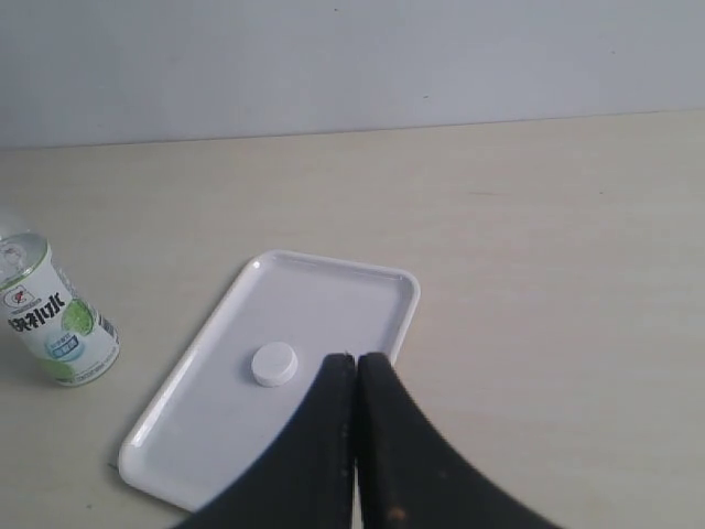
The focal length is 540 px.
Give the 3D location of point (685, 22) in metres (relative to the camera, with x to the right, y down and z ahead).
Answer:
(0.350, -0.230, 0.571)

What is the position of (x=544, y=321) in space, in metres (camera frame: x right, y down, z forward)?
(0.169, 0.068, 0.476)

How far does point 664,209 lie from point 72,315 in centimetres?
56.9

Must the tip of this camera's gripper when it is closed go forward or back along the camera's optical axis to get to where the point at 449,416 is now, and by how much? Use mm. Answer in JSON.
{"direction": "forward", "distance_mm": 311}

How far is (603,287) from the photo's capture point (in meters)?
0.49

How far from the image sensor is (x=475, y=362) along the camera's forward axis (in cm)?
46.1

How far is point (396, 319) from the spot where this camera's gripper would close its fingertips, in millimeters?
389

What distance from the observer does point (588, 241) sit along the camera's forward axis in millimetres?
531

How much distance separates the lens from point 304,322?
526 millimetres

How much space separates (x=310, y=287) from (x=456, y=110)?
12.44 inches

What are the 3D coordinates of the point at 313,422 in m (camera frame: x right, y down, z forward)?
(-0.006, 0.029, 0.087)

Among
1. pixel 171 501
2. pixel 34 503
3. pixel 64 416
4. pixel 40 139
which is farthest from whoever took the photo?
pixel 40 139

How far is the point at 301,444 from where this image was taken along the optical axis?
81 mm

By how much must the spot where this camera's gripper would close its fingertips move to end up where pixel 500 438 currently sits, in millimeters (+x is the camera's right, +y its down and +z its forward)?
(112, 113, 292)

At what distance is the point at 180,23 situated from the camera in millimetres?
690

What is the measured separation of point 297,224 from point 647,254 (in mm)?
362

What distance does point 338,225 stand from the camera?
62.1cm

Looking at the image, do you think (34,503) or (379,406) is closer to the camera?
(379,406)

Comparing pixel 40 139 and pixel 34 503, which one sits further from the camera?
pixel 40 139

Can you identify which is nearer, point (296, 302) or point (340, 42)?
point (296, 302)

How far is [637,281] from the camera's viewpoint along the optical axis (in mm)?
487

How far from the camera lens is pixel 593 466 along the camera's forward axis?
385 millimetres

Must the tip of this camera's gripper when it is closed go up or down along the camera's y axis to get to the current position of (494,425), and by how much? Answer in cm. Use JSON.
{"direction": "down", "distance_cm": 10.6}

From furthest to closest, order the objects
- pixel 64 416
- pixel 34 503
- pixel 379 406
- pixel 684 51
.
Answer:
pixel 684 51 → pixel 64 416 → pixel 34 503 → pixel 379 406

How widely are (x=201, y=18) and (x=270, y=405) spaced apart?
48.3cm

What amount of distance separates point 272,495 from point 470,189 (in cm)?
58.0

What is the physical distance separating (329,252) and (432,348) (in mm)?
169
